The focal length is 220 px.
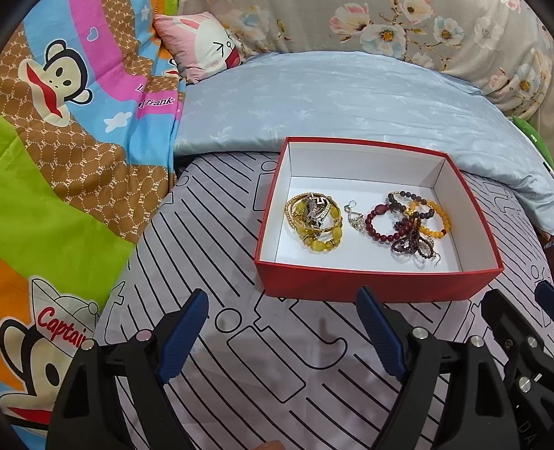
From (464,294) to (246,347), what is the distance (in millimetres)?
223

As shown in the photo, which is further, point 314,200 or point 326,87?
point 326,87

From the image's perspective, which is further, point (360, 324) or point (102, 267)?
point (102, 267)

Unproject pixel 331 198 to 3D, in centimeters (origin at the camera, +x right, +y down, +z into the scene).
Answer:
(6.8, -3.3, 26.8)

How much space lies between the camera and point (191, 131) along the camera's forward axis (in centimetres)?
36.9

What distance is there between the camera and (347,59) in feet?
2.330

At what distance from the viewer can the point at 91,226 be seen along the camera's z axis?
0.788ft

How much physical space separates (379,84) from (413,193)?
1.575 feet

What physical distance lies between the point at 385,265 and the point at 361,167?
0.140m

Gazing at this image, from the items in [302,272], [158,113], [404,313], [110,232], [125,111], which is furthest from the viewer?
[158,113]

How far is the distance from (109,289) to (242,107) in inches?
16.06

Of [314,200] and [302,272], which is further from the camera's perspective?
[314,200]

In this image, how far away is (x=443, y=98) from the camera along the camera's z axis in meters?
0.496

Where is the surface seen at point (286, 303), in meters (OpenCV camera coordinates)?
(0.009, 0.074, 0.200)

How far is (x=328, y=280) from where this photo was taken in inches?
6.21

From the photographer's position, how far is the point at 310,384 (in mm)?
149

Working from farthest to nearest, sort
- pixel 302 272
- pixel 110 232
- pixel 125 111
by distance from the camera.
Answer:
pixel 125 111 → pixel 110 232 → pixel 302 272

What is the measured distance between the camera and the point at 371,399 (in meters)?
0.132

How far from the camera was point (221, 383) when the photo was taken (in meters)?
0.153

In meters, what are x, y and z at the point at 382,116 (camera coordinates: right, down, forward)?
(0.203, -0.211, 0.359)

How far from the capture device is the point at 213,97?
49.2cm

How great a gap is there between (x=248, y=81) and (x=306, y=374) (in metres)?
0.691

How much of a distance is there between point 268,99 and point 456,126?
45.4cm
